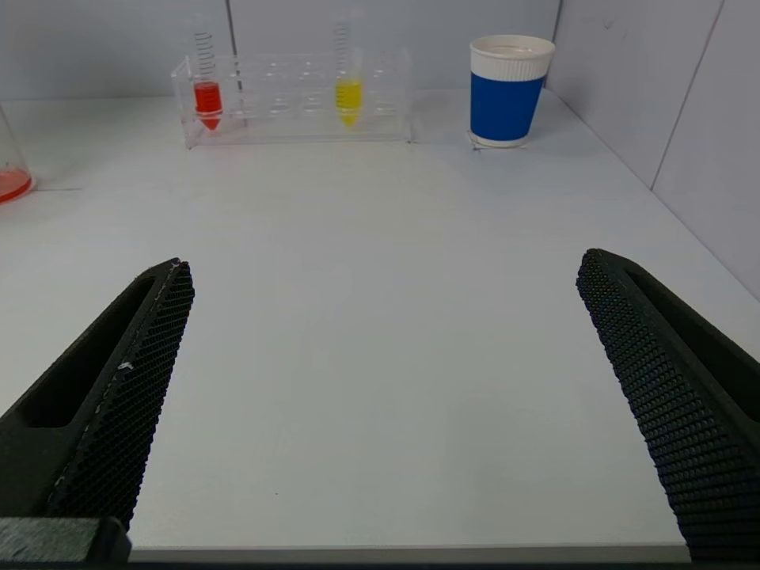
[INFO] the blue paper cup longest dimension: 4.4 in.
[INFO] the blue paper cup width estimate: 2.5 in.
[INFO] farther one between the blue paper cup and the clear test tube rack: The clear test tube rack.
